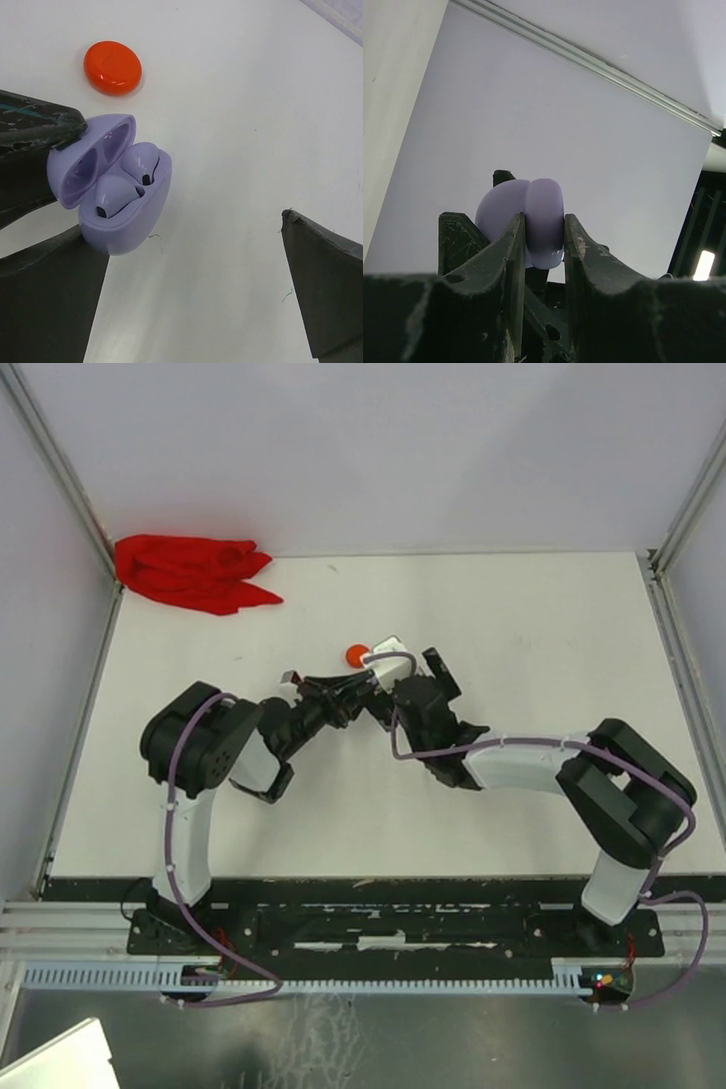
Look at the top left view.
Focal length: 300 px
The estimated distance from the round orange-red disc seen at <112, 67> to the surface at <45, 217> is 13 centimetres.
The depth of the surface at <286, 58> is 36 centimetres.
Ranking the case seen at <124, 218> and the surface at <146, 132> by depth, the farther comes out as the surface at <146, 132>.
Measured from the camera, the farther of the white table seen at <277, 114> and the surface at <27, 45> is the white table seen at <277, 114>.
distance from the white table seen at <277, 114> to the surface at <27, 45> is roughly 25 centimetres
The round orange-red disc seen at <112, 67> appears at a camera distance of 25 centimetres.
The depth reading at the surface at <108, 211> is 10 centimetres.
